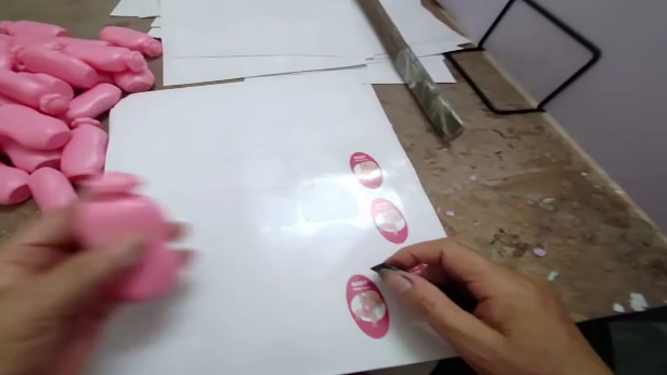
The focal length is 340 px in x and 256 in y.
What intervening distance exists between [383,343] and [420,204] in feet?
0.456

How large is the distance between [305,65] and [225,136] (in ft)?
0.576

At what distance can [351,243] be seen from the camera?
0.256 meters

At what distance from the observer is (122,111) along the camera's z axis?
0.316 m

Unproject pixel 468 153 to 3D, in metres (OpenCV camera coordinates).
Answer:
(0.127, -0.044, 0.353)

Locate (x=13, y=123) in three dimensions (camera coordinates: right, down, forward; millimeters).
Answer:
(-277, -73, 250)

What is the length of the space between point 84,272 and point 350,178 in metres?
0.208

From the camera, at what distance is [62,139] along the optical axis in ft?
0.867

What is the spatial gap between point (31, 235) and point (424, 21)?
1.826 ft

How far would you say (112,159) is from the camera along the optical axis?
273 millimetres

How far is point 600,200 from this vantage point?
0.341 meters

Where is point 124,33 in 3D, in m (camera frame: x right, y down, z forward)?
(-0.260, -0.255, 0.378)

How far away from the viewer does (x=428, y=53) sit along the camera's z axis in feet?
1.469

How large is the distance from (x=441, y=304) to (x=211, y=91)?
32.9 cm

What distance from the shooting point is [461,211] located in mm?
311

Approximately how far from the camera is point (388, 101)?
38.4cm

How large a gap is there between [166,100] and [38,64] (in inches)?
5.05

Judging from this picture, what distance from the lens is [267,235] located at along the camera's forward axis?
0.250 metres
